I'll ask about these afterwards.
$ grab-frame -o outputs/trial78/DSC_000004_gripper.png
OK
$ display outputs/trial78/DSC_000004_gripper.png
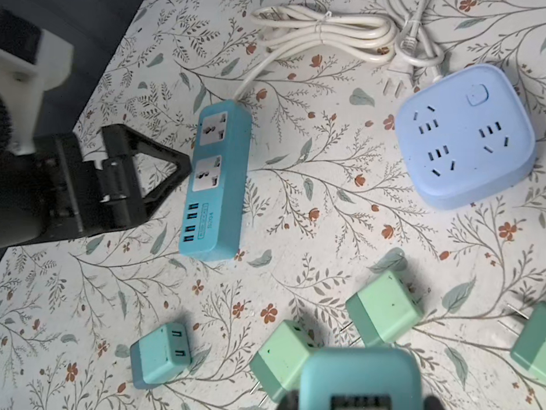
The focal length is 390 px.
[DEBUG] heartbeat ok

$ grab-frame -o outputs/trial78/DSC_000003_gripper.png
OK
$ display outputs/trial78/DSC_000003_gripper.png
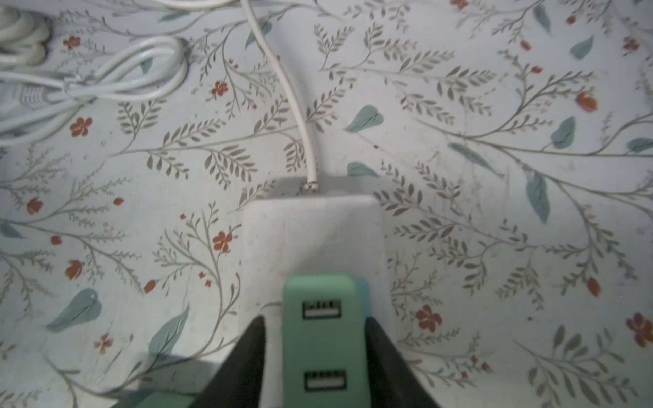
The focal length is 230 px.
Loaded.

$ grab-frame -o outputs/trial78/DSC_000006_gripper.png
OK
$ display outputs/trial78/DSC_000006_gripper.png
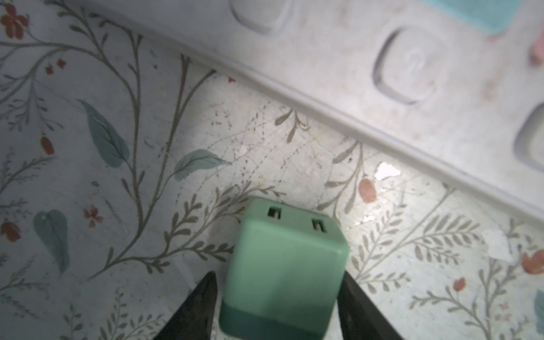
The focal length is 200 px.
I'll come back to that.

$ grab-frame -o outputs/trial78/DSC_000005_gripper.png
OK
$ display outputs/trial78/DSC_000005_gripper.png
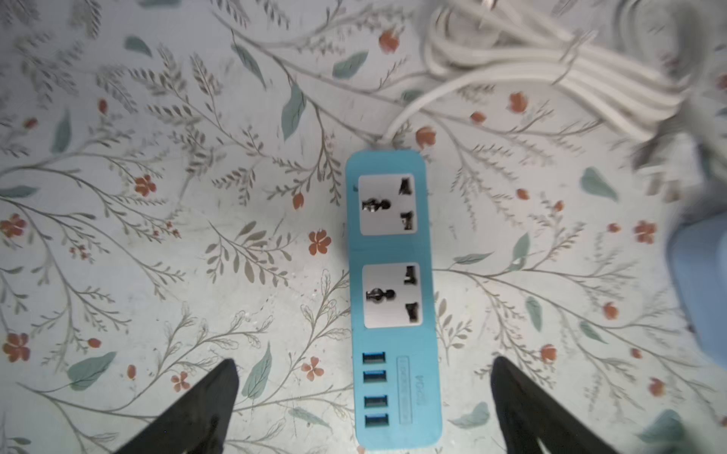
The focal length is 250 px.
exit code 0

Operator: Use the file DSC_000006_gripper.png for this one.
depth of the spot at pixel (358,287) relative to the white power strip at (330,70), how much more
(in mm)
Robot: 27 mm
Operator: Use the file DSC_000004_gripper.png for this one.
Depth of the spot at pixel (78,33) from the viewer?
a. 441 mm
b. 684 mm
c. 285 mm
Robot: b.
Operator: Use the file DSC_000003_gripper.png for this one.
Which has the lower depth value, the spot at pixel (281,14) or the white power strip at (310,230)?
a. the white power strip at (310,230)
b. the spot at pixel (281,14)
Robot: a.
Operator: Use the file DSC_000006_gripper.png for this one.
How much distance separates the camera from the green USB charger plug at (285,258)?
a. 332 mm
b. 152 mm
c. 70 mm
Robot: c.
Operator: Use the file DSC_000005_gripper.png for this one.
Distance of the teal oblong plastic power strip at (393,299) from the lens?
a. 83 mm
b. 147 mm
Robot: b.
